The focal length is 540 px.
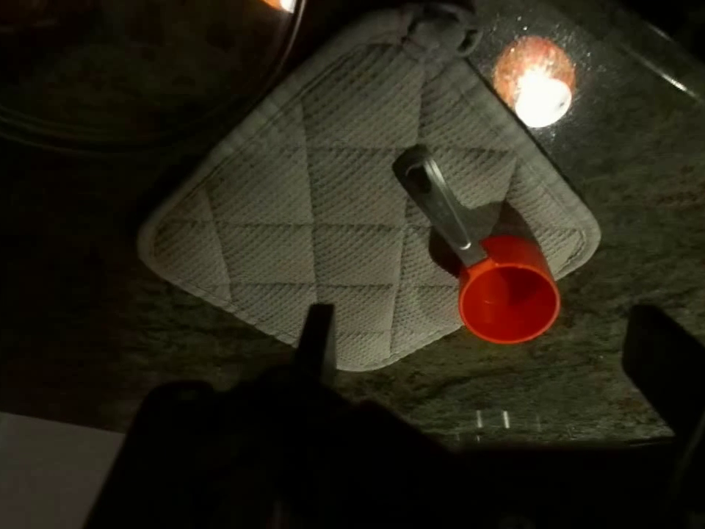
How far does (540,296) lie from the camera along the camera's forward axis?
0.293m

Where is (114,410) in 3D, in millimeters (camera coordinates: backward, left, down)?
(-450, 195, 120)

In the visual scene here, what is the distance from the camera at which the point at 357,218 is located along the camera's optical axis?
0.936 ft

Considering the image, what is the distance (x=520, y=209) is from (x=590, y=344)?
171 mm

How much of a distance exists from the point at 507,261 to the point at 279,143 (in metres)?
0.126

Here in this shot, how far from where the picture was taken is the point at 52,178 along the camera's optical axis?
27.5cm

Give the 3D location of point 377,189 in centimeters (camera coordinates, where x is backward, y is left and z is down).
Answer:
(-27.0, -1.3, -3.8)

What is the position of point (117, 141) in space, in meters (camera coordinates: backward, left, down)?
(-0.258, 0.110, -0.058)

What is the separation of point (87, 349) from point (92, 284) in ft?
0.242

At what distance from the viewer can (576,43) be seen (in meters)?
0.226

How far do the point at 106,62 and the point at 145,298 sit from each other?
0.156 meters

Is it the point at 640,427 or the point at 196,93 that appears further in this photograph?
the point at 640,427

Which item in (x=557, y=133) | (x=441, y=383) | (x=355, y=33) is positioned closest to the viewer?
(x=355, y=33)

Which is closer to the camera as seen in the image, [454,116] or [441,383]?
[454,116]

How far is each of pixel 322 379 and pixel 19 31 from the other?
19.8 centimetres

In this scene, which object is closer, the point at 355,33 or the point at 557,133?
the point at 355,33

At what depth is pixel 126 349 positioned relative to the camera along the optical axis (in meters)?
0.383

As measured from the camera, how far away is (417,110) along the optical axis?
238 millimetres

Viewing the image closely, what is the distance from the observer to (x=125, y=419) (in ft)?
1.514

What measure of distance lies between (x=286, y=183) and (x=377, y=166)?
4.6 centimetres

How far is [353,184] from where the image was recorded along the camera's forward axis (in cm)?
26.8

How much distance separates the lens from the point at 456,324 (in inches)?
14.16

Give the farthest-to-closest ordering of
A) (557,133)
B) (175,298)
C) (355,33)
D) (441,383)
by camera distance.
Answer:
1. (441,383)
2. (175,298)
3. (557,133)
4. (355,33)
